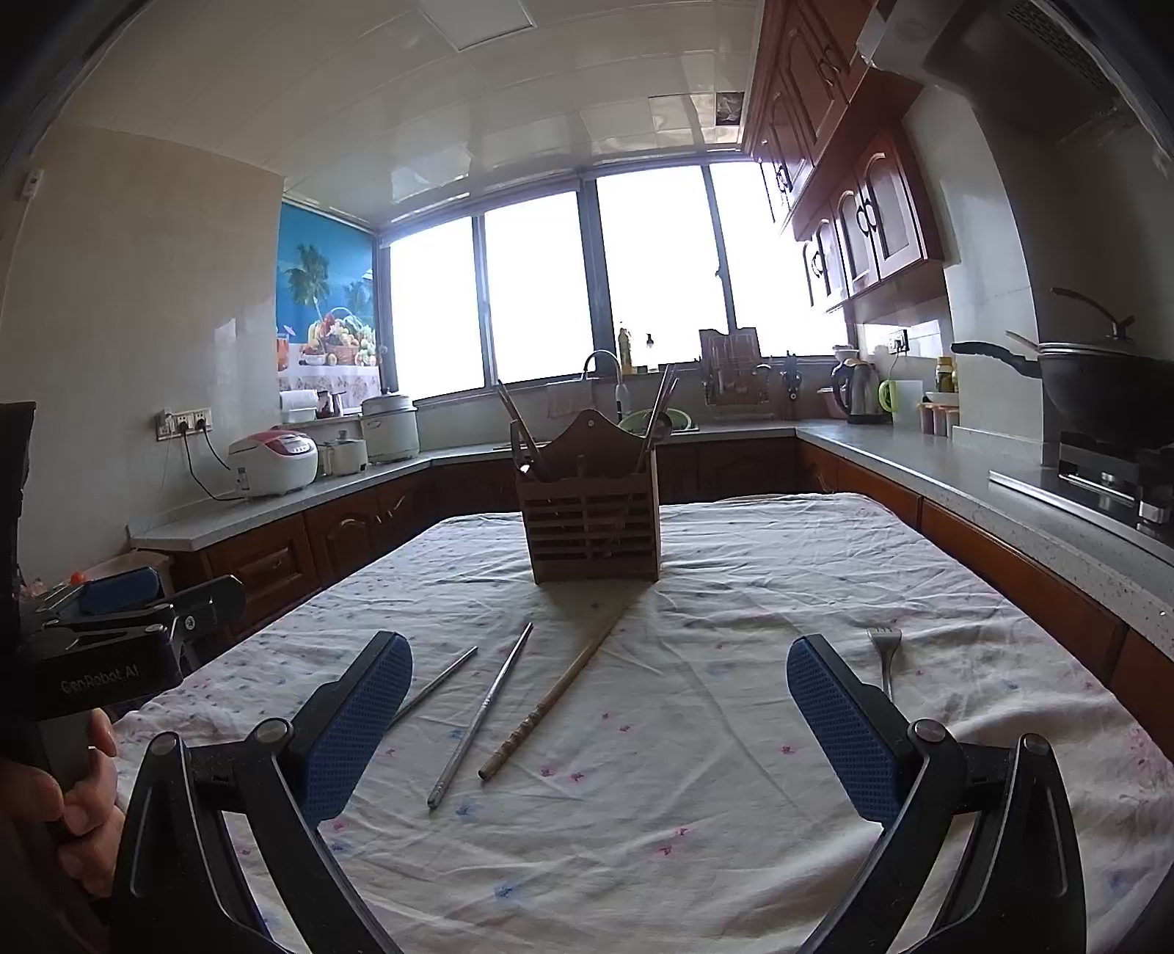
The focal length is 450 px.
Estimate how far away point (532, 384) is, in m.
2.333
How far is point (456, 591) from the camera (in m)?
0.499
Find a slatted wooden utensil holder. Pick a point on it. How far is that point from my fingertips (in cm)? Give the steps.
Where the fingertips would meet: at (600, 628), depth ≈ 12.9 cm
Slatted wooden utensil holder: at (593, 521), depth ≈ 48.4 cm
Ahead = object depth - fingertip depth = 48.4 - 12.9 = 35.5 cm
Right of the fingertips ≈ -0.4 cm
Down from the fingertips ≈ -1.8 cm
Total distance = √(ahead² + right² + down²) = √(35.5² + (-0.4)² + (-1.8)²) = 35.5 cm
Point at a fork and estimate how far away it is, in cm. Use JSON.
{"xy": [886, 637], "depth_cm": 27.5}
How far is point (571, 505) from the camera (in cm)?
48.4
